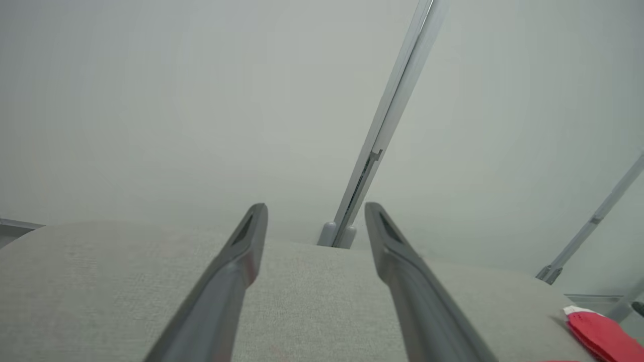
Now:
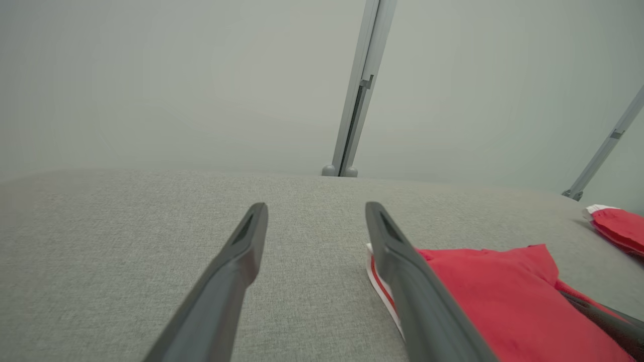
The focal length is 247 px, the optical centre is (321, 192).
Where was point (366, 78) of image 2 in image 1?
[375, 151]
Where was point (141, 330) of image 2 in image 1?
out of view
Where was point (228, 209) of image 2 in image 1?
[250, 294]
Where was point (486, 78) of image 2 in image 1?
[481, 162]
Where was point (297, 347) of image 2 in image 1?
out of view
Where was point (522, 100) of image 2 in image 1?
[512, 184]
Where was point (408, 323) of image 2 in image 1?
on the gripper
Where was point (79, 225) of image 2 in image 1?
[116, 304]
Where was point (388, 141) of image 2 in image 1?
[388, 206]
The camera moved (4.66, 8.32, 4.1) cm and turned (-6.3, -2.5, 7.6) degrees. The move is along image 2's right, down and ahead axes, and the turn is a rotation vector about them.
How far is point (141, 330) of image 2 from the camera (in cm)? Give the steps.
Same point in image 1: out of view, so can't triangulate
Estimated depth: about 15.7 cm
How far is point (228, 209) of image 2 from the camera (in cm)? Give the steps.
Same point in image 1: (250, 294)
Lens distortion: small
With the camera's turn undone = (250, 294) rotated by (6.3, 2.5, -7.6) degrees = (276, 270)
Disparity in y = 270 - 209 = 61 px
Pixels from centre = 270 - 192 = 78 px
Depth = (focal length * move down - pixels from centre * move ahead) / disparity = (247 * 8.32 - 78 * 4.1) / 61 = (2055.04 - 319.8) / 61 = 1735.24 / 61 = 28.4 cm
